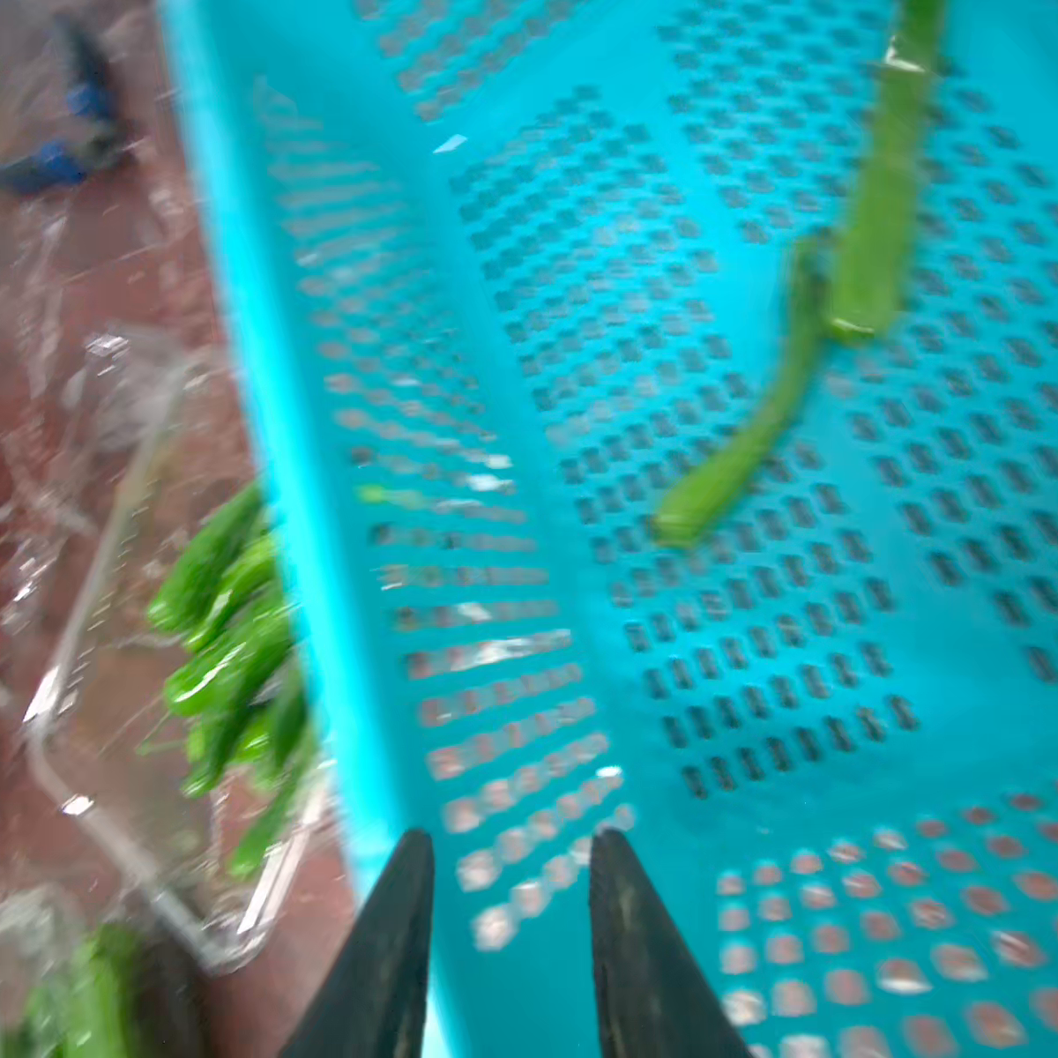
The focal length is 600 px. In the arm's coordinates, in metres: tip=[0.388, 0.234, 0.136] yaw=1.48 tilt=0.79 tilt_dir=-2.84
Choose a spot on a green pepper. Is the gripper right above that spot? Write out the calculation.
Green pepper: at (700, 497)
Where the gripper would land: (624, 777)
Gap right in the image ≈ 0.028 m
Gap up in the image ≈ 0.082 m
Image right, in the arm's axes = (cos(yaw), sin(yaw)) = (cos(1.48), sin(1.48)) = (0.091, 0.996)
Image up, in the arm's axes = (-sin(yaw), cos(yaw)) = (-0.996, 0.091)
Move = gap right × image right + gap up × image up = 0.028 × (0.091, 0.996) + 0.082 × (-0.996, 0.091) = (-0.079, 0.035) m
New position = tip + move = (0.388, 0.234) + (-0.079, 0.035) = (0.309, 0.269) m
Length of the move = √((-0.079)² + 0.035²) = 0.086 m
Lined up (within 0.02 m)? 0.086 ≥ 0.02, so no
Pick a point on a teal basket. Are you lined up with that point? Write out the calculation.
Teal basket: at (964, 733)
Where the gripper would land: (624, 777)
Gap right in the image ≈ 0.094 m
Gap up in the image ≈ 0.015 m
Image right, in the arm's axes = (cos(yaw), sin(yaw)) = (cos(1.48), sin(1.48)) = (0.091, 0.996)
Image up, in the arm's axes = (-sin(yaw), cos(yaw)) = (-0.996, 0.091)
Move = gap right × image right + gap up × image up = 0.094 × (0.091, 0.996) + 0.015 × (-0.996, 0.091) = (-0.006, 0.095) m
New position = tip + move = (0.388, 0.234) + (-0.006, 0.095) = (0.382, 0.329) m
Length of the move = √((-0.006)² + 0.095²) = 0.095 m
Lined up (within 0.02 m)? 0.095 ≥ 0.02, so no
